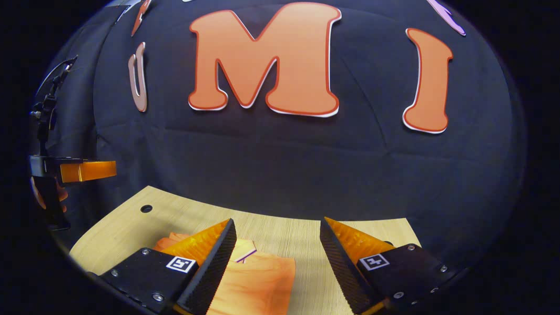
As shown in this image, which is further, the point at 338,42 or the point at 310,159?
the point at 310,159

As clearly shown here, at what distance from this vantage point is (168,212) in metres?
0.47

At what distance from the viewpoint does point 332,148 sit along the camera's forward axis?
1.186 ft

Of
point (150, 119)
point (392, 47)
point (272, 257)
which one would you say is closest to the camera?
point (392, 47)

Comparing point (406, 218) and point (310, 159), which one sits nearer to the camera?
point (310, 159)

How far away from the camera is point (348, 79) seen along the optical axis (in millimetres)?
277

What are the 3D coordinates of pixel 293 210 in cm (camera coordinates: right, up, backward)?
(4.2, -17.9, -48.6)

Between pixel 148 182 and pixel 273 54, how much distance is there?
75.1 cm

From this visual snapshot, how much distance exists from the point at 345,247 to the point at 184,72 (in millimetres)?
467

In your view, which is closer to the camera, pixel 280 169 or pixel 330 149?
pixel 330 149

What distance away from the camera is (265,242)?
1.334 feet

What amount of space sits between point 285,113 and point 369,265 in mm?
325

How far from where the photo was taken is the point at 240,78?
0.31 meters

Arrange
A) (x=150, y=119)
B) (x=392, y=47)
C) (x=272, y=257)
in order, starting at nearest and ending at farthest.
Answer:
(x=392, y=47)
(x=272, y=257)
(x=150, y=119)

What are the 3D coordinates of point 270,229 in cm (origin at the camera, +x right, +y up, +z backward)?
(-2.6, -24.3, -46.1)

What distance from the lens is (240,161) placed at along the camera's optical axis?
42.3cm

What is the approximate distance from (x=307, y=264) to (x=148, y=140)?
0.65 m

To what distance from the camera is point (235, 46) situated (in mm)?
271

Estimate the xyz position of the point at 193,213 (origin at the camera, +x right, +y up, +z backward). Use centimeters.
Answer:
(-29.1, -21.7, -49.1)

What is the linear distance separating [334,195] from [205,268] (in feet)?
1.35

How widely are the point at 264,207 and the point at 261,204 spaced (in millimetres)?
20

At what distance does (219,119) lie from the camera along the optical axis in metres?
0.37

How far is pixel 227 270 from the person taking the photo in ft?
0.98
